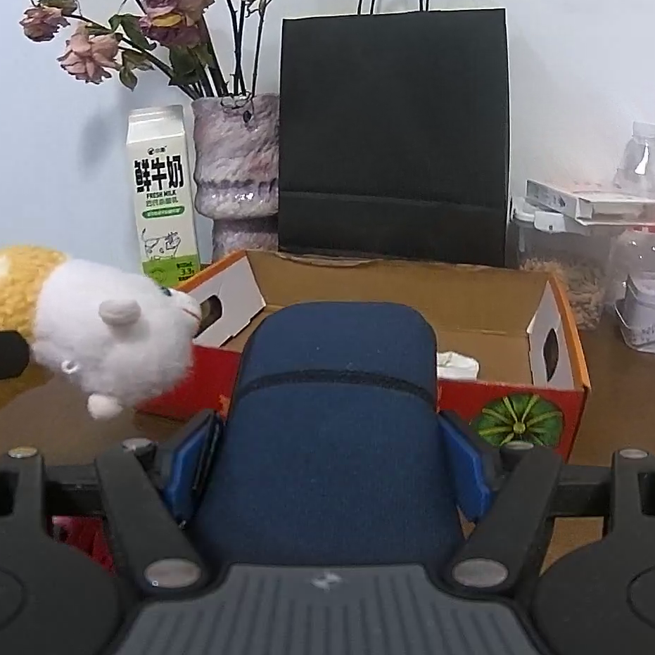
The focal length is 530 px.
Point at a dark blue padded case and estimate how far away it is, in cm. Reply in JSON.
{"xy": [334, 422], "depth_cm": 11.8}
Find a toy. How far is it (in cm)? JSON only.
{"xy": [102, 345], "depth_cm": 17.6}
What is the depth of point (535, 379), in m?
0.421
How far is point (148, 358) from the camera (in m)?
0.179
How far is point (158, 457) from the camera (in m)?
0.099
